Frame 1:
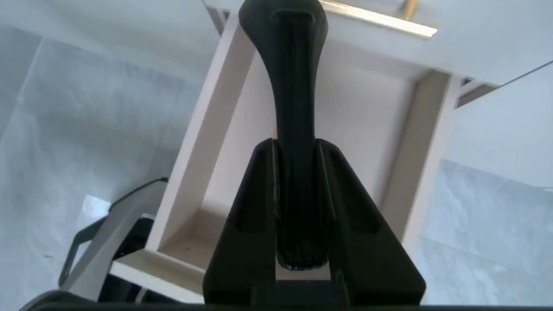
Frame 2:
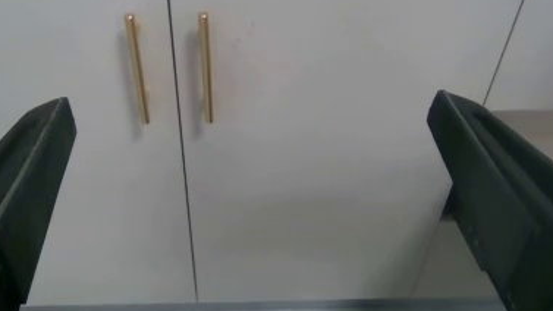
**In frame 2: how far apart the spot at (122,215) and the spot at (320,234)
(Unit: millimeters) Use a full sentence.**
Going straight from the spot at (122,215) to the spot at (320,234) covers 326 mm.

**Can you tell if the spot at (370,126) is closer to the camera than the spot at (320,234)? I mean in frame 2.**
Yes.

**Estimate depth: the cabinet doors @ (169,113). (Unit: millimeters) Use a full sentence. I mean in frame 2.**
Seen from the camera, the cabinet doors @ (169,113) lie at a depth of 623 mm.

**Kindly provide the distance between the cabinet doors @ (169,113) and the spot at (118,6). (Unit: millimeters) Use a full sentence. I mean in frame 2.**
The estimated distance from the spot at (118,6) to the cabinet doors @ (169,113) is 160 mm.

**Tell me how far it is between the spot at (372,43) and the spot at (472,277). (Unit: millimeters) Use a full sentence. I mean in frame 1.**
The straight-line distance between the spot at (372,43) and the spot at (472,277) is 927 mm.

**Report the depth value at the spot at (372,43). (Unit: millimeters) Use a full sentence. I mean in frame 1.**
From the look of it, the spot at (372,43) is 346 mm from the camera.

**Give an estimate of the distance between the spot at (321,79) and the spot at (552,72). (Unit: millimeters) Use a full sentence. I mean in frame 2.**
The distance separating the spot at (321,79) and the spot at (552,72) is roughly 296 mm.

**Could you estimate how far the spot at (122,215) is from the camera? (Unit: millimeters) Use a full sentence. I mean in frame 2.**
The estimated depth of the spot at (122,215) from the camera is 743 mm.

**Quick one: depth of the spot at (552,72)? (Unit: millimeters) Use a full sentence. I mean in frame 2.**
In camera coordinates, the spot at (552,72) has a depth of 652 mm.

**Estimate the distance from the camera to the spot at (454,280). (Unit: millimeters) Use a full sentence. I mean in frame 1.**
Looking through the camera, the spot at (454,280) is about 913 mm away.

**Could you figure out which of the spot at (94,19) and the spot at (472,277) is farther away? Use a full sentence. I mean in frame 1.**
Out of the spot at (94,19) and the spot at (472,277), the one further from the camera is the spot at (472,277).

